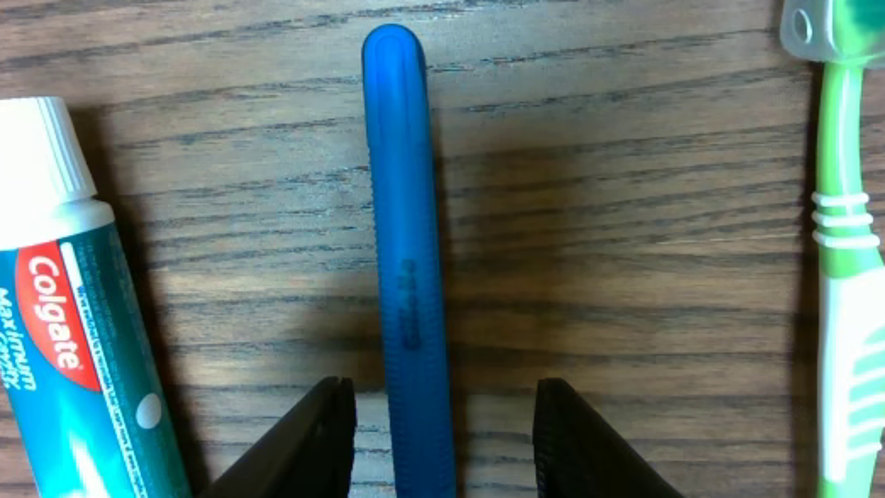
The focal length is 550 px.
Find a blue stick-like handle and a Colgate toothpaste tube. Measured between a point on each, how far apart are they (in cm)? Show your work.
Blue stick-like handle: pixel (399, 212), depth ≈ 8.9 cm
Colgate toothpaste tube: pixel (43, 314), depth ≈ 8.4 cm
Offset across the image ≈ 5.7 cm
Depth offset = 8.9 - 8.4 = 0.5 cm
Straight-line distance = sqrt(offset across the image^2 + depth offset^2) = sqrt(5.7^2 + 0.5^2) = 5.7 cm
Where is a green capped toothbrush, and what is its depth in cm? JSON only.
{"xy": [850, 246], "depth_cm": 9.1}
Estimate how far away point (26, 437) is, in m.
0.090
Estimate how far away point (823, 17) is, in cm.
8.6
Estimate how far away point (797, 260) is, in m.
0.101
